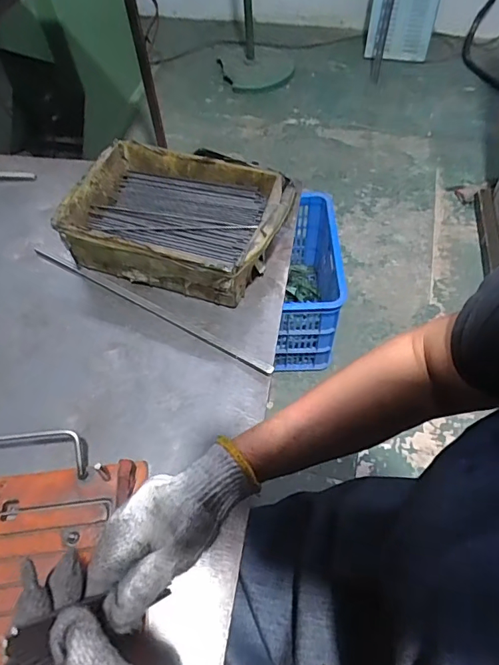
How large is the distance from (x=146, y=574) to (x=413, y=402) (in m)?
0.238

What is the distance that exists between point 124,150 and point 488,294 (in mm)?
519

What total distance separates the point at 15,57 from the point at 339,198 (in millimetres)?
1288

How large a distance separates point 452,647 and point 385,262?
1.392 meters

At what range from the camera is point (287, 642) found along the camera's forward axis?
18.87 inches

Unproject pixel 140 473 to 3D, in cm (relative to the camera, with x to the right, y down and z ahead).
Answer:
(-10.3, 13.3, 44.0)

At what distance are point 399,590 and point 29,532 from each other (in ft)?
1.032

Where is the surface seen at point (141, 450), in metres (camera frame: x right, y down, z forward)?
(-0.109, 0.120, 0.470)

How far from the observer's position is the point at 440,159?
181.5 cm

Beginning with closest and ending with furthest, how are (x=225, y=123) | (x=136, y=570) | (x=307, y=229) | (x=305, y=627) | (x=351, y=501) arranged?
(x=136, y=570)
(x=305, y=627)
(x=351, y=501)
(x=307, y=229)
(x=225, y=123)

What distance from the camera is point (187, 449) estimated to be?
47.0cm

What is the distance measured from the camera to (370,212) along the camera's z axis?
5.414ft

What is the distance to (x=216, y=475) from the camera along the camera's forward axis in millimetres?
338

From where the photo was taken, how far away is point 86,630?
0.259m

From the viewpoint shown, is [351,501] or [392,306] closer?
[351,501]

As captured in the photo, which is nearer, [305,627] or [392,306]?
[305,627]

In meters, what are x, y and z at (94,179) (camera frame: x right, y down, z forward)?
(-0.201, -0.200, 0.605)

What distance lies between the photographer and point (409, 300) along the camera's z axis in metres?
1.428

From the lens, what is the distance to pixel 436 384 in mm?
368

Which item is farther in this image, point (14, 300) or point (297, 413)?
point (14, 300)

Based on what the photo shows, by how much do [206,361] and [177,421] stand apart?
76 mm

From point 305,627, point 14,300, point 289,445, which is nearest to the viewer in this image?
point 289,445

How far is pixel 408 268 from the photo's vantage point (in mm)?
1506
